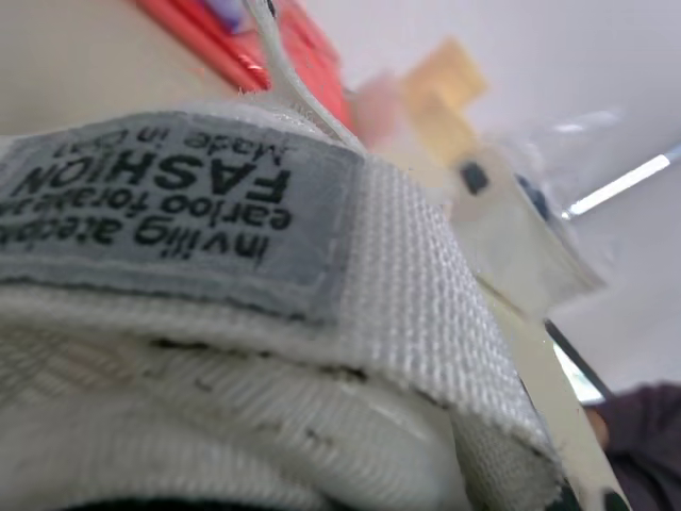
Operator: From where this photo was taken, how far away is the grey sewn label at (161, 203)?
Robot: 6.9cm
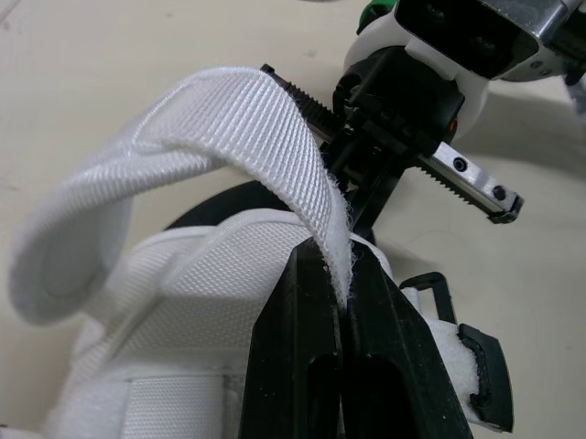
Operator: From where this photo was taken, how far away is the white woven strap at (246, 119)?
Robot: 6.5cm
